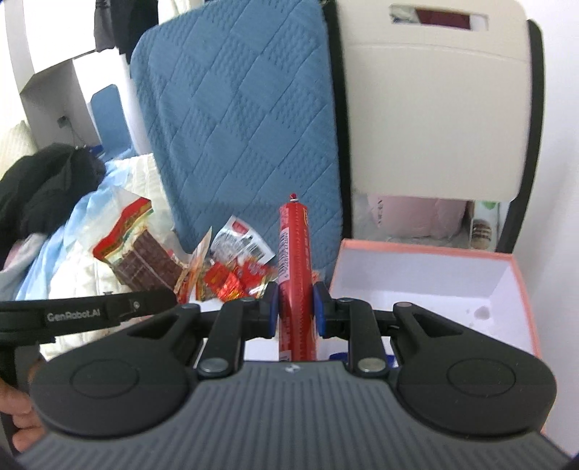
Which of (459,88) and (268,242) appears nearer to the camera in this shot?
(459,88)

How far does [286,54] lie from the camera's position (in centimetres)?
28.7

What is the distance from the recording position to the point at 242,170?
0.422m

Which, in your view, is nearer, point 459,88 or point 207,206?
point 459,88

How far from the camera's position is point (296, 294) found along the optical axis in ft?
0.435

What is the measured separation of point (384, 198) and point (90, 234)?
0.993 m

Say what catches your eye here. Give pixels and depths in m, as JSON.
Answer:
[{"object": "red sausage stick", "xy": [295, 260], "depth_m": 0.147}, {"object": "empty white box", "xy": [507, 289], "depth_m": 0.329}, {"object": "blue cushion", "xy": [235, 108], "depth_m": 0.357}]

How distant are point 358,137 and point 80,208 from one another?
2.450 feet

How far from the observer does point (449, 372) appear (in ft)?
0.163

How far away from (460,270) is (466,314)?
92 millimetres

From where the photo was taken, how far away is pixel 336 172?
37.9 centimetres

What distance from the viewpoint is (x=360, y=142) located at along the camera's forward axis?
0.375 meters

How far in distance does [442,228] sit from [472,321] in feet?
2.239

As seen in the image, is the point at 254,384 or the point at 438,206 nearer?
the point at 254,384

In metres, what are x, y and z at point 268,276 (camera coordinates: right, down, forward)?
(-0.054, 0.085, 0.515)

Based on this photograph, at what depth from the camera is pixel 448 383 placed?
0.046 metres

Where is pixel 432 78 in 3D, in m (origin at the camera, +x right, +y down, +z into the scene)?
(0.185, -0.210, 0.286)

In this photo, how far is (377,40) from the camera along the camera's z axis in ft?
0.912
